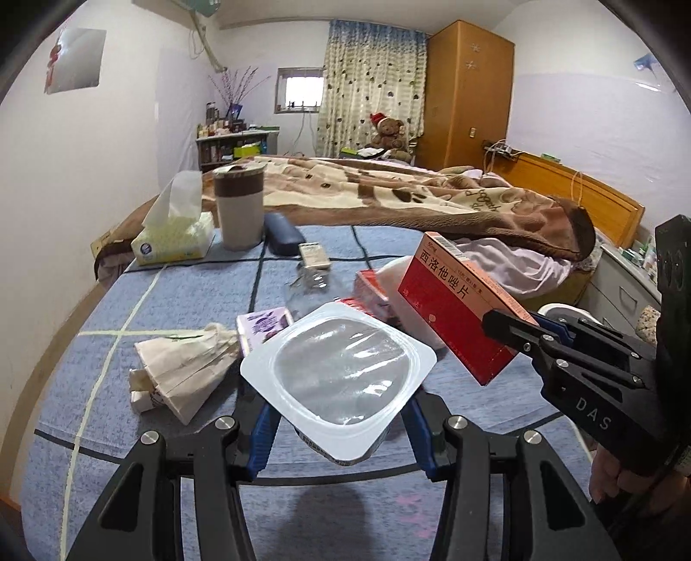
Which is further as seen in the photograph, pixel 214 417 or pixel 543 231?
pixel 543 231

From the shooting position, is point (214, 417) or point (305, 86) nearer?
point (214, 417)

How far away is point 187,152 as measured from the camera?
172.2 cm

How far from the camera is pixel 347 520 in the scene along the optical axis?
5.15 inches

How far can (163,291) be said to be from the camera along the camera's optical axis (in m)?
0.304

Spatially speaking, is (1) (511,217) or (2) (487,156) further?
(2) (487,156)

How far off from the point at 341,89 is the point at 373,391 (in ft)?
9.227

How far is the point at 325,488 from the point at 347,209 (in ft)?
2.358

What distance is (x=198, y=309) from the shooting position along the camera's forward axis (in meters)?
0.284

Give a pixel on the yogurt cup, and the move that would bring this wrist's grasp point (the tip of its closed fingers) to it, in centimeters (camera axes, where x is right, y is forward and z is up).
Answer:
(339, 380), offset (-0.1, -3.4, 0.6)

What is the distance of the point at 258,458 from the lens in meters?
0.071

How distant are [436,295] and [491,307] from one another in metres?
0.046

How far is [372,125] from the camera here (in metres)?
2.220

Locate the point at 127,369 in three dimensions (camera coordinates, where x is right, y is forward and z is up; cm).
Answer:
(-22.1, 19.9, -6.8)

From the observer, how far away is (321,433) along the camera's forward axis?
0.257 feet

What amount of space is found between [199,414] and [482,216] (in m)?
0.792

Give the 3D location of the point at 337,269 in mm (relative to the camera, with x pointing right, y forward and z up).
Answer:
(-8, 379, 48)

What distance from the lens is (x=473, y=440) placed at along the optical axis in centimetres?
6.6
